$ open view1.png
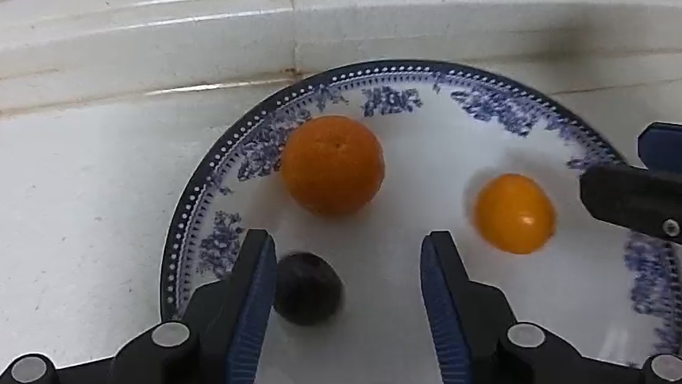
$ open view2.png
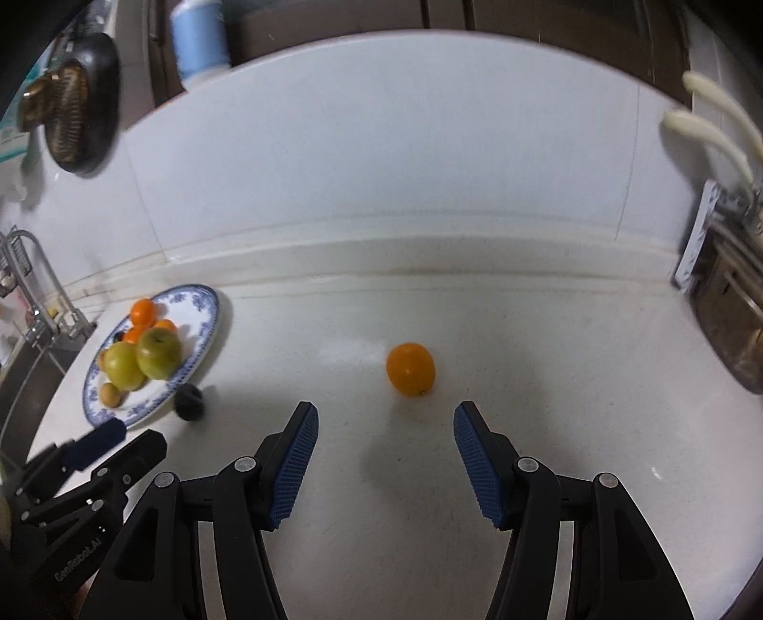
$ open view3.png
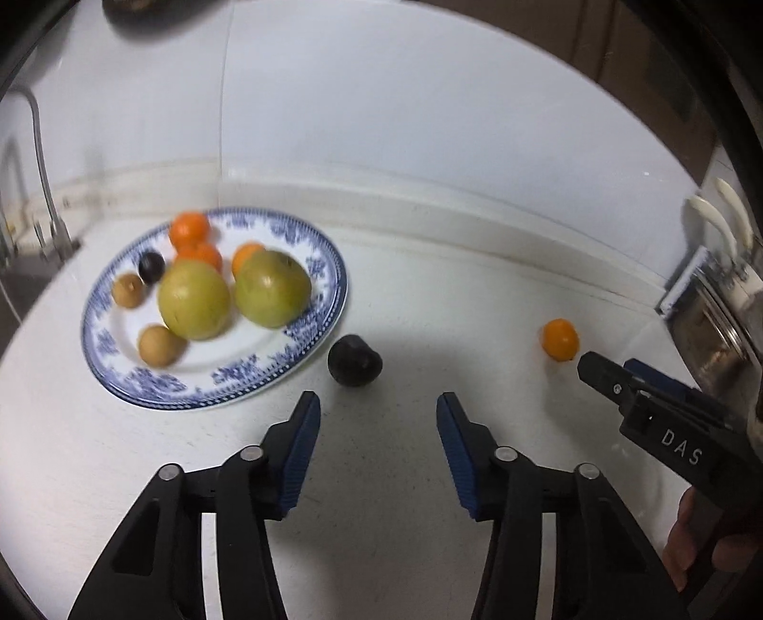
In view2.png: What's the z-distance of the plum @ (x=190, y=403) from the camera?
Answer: approximately 181 mm
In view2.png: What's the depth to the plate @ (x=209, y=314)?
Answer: approximately 273 mm
